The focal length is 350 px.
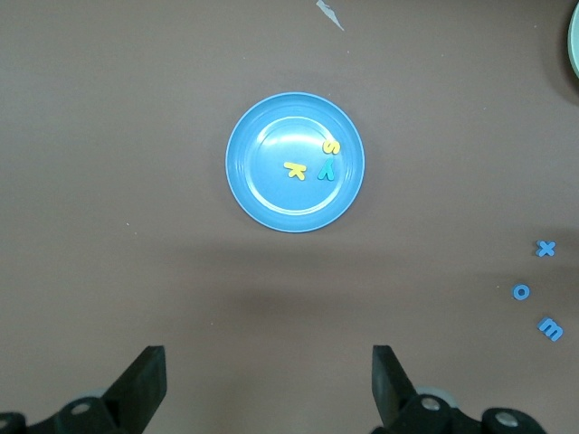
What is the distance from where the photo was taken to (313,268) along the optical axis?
541mm

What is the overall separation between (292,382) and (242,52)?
512 millimetres

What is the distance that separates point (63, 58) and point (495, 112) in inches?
24.86

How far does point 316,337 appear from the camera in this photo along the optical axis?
1.819 ft

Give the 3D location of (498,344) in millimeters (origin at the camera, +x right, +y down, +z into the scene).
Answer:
(332, 198, 559)

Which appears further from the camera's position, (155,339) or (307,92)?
(155,339)

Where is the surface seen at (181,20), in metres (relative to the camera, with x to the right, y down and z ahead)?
(-0.157, -0.284, 0.492)

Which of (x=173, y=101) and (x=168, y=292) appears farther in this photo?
(x=168, y=292)

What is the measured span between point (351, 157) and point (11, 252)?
21.11 inches

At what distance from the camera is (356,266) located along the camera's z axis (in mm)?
541

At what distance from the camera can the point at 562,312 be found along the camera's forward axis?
0.553 metres

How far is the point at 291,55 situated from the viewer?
50.0 centimetres

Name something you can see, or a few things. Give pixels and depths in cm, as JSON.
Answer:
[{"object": "blue plate", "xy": [267, 193], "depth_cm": 51.8}]

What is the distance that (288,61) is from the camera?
50.1 cm

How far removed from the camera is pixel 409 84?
19.96 inches

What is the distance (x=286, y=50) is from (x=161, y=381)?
18.62 inches

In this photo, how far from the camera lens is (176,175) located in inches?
20.51
